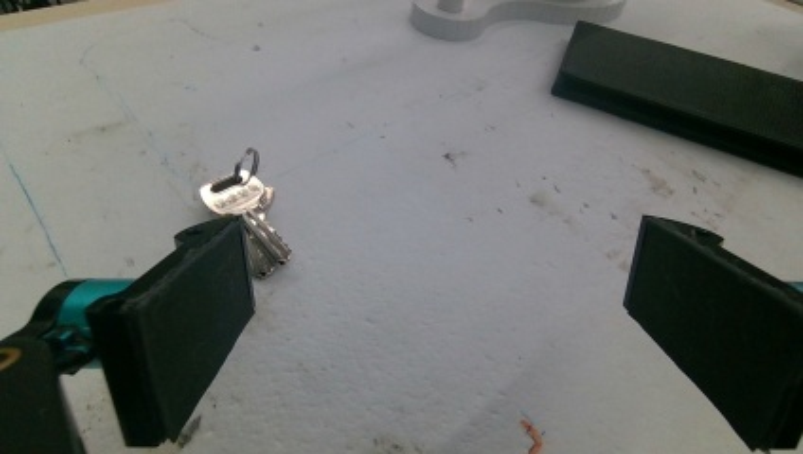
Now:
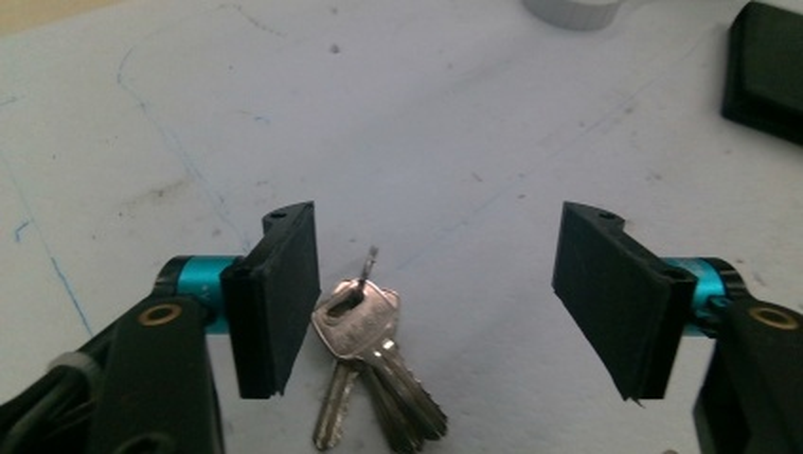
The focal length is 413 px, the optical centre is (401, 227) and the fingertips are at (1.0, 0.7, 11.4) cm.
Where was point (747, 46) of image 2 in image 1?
[572, 47]
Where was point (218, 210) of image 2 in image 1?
[146, 140]
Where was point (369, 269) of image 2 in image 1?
[255, 174]
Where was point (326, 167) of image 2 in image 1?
[235, 116]
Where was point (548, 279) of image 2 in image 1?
[393, 185]
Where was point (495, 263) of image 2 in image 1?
[353, 175]
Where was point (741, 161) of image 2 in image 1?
[560, 121]
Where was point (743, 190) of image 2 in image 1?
[557, 137]
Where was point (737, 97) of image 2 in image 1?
[560, 78]
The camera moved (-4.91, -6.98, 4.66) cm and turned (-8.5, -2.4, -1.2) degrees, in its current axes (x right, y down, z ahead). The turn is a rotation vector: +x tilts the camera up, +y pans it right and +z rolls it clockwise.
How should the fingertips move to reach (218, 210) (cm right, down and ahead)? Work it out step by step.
In image 1: (146, 140)
Lens distortion: small
Without the rotation = (146, 140) rotated by (8.5, 2.4, 1.2) degrees = (161, 71)
Disparity in y = 71 - 210 = -139 px
Pixels from centre = 71 - 227 = -156 px
Depth = (focal length * move down - pixels from centre * move ahead) / disparity = (413 * (-6.98) - (-156) * 4.66) / (-139) = (-2882.74 - (-726.96)) / (-139) = -2155.78 / (-139) = 15.5 cm
Right of the camera = (x - centre x) * depth / focal length = (218 - 401) * 15.5 / 413 = -6.9 cm
Down from the camera = (y - centre y) * depth / focal length = (210 - 227) * 15.5 / 413 = -0.6 cm
From the fingertips = (right, down, depth) - fingertips = (-6.9, -0.6, 15.5) - (1.0, 0.7, 11.4) = (-7.9, -1.3, 4.1) cm
Between the fingers? no
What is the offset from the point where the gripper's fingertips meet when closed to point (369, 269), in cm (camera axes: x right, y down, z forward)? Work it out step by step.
In image 1: (255, 174)
Lens distortion: small
Without the rotation = (255, 174) rotated by (8.5, 2.4, 1.2) degrees = (272, 108)
Disparity in y = 108 - 269 = -161 px
Pixels from centre = 108 - 227 = -119 px
Depth = (focal length * move down - pixels from centre * move ahead) / disparity = (413 * (-6.98) - (-119) * 4.66) / (-161) = (-2882.74 - (-554.54)) / (-161) = -2328.2 / (-161) = 14.5 cm
Right of the camera = (x - centre x) * depth / focal length = (369 - 401) * 14.5 / 413 = -1.1 cm
Down from the camera = (y - centre y) * depth / focal length = (269 - 227) * 14.5 / 413 = 1.5 cm
From the fingertips = (right, down, depth) - fingertips = (-1.1, 1.5, 14.5) - (1.0, 0.7, 11.4) = (-2.1, 0.8, 3.1) cm
Between the fingers? no
